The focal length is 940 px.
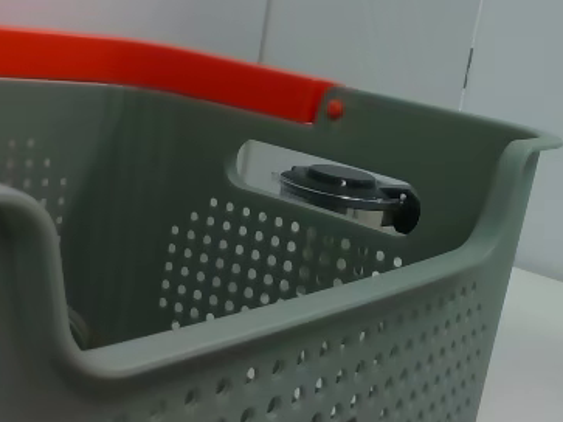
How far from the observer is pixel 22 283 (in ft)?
0.540

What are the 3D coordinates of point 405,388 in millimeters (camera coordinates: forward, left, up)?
(303, -40, -57)

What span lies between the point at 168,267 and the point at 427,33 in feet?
1.395

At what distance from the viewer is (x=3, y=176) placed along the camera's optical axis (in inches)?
18.01

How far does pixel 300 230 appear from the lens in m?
0.467

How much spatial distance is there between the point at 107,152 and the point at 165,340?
0.310m

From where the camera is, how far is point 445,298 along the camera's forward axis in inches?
12.34

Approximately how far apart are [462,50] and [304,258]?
19.62 inches

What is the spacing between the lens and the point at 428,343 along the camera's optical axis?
1.020 feet

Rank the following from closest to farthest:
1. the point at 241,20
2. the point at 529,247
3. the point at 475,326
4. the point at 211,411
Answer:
the point at 211,411 → the point at 475,326 → the point at 241,20 → the point at 529,247

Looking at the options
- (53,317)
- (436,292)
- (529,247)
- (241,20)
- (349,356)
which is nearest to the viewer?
(53,317)

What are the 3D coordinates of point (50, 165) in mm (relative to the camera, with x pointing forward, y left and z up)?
(476, 114, 23)

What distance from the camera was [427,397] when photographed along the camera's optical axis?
32.3 centimetres

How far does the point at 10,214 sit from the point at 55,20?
373 millimetres

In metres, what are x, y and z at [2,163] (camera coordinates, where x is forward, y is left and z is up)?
(0.455, 0.131, 0.023)

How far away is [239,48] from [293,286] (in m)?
0.218

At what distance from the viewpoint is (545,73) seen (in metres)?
0.900

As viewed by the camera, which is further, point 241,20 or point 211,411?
point 241,20

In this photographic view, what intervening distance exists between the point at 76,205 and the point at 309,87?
0.135 meters

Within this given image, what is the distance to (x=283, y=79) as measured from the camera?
468mm

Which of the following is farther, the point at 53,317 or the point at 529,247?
the point at 529,247

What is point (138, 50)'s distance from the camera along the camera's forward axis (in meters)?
0.491

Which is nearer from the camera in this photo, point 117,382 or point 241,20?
point 117,382
